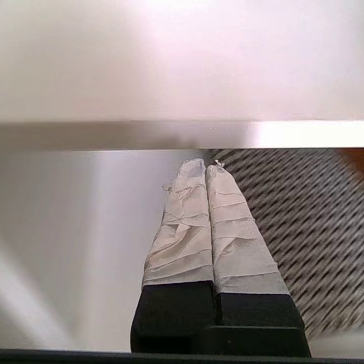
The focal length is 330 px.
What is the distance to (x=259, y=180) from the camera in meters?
0.611

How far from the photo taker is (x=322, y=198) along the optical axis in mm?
573

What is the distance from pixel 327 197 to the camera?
0.574m

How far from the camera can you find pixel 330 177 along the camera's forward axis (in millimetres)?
600

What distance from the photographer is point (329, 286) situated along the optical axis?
1.589ft

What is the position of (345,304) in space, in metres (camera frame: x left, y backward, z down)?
(-0.231, -0.471, 0.175)

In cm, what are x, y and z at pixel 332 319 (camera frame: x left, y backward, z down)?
(-20.8, -46.0, 19.2)

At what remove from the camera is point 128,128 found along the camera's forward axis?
16.6cm

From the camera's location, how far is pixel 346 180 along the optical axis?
59.5 centimetres

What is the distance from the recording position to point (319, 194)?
0.579m

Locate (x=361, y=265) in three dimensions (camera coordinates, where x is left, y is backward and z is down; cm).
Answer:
(-26.8, -50.0, 12.6)

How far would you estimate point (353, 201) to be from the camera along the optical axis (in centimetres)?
56.6
